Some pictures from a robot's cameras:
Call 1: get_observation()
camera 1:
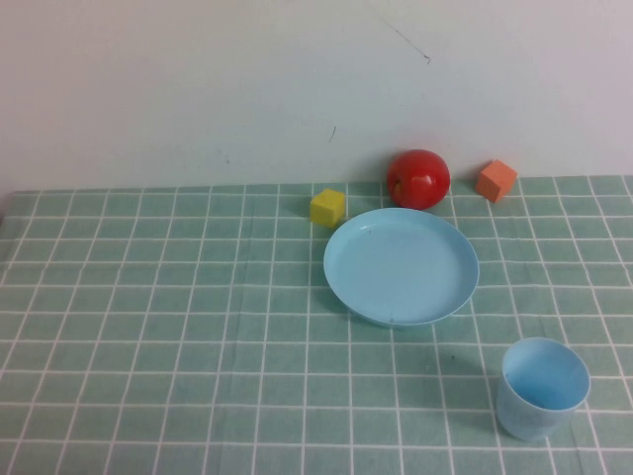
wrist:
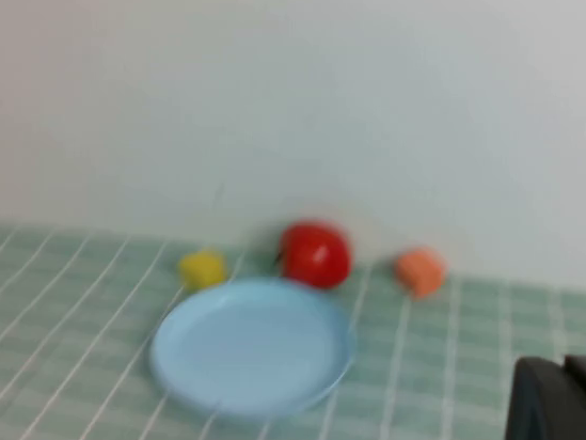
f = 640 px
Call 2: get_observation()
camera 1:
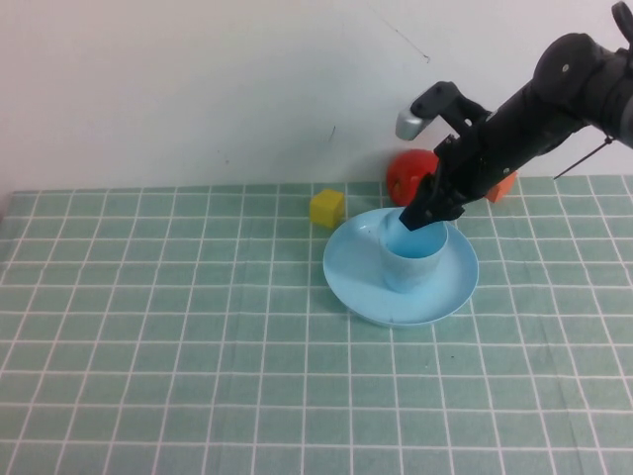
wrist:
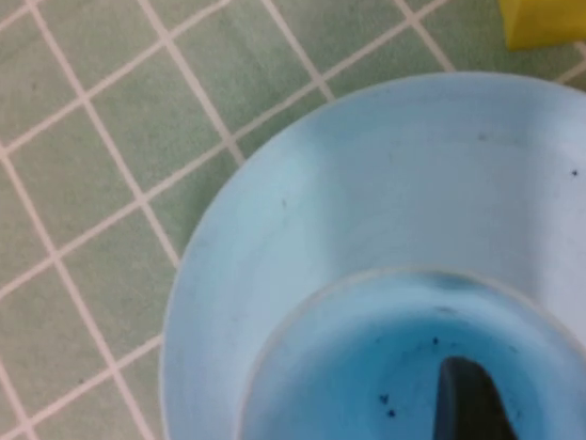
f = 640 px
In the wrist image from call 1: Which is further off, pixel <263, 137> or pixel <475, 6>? Between pixel <475, 6> and pixel <263, 137>, the one that lies farther from the camera is pixel <263, 137>.
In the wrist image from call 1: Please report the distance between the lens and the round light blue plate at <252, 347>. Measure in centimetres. The distance from the camera to the round light blue plate at <252, 347> is 62 centimeters.
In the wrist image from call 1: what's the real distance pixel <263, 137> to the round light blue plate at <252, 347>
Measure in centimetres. A string stretched from pixel <263, 137> to the round light blue plate at <252, 347> would measure 22 centimeters.
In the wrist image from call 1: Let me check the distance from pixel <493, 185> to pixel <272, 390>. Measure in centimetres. Measured in 3D, the distance from pixel <493, 185> to pixel <272, 390> is 30 centimeters.
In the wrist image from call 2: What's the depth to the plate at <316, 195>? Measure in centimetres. The distance from the camera to the plate at <316, 195> is 24 centimeters.
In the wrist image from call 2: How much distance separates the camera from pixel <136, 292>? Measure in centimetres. Measured from the camera, pixel <136, 292> is 25 centimeters away.
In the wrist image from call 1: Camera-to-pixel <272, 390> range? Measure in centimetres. Pixel <272, 390> appears at a camera distance of 58 centimeters.
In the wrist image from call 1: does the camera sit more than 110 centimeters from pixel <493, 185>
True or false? false
